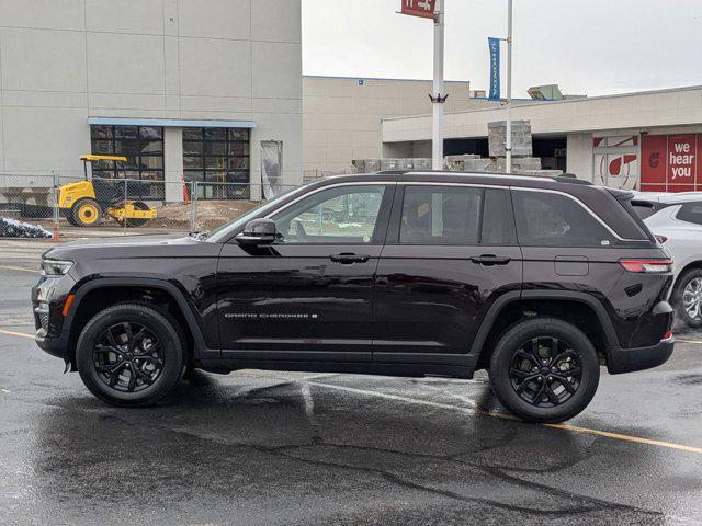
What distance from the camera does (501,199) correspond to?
6816mm

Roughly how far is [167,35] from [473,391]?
108 ft

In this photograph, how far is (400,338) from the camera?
670 centimetres

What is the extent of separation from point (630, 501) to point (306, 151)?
6445 cm

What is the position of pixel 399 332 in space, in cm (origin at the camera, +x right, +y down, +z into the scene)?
(37, 52, 669)

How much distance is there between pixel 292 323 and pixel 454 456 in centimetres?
163

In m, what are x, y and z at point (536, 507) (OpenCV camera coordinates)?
(1.03, 1.36, 4.93)

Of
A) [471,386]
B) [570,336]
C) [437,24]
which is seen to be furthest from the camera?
[437,24]

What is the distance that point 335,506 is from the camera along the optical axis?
4.90 metres

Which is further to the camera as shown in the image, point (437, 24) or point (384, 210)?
point (437, 24)

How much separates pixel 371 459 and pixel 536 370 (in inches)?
65.6

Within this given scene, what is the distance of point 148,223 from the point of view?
102 feet

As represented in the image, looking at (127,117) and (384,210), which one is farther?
(127,117)

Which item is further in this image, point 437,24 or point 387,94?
point 387,94

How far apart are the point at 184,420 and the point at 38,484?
5.24ft

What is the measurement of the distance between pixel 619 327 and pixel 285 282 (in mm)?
2523

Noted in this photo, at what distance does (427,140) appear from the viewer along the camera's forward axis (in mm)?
59125

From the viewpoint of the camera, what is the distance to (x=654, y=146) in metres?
42.8

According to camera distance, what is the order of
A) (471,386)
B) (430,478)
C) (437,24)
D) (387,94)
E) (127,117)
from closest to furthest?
1. (430,478)
2. (471,386)
3. (437,24)
4. (127,117)
5. (387,94)

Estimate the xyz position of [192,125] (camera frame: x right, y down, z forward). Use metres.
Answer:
(-6.79, -5.90, 38.12)

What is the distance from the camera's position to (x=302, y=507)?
16.0ft

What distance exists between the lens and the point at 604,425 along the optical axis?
6742 millimetres

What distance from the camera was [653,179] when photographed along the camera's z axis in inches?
1686
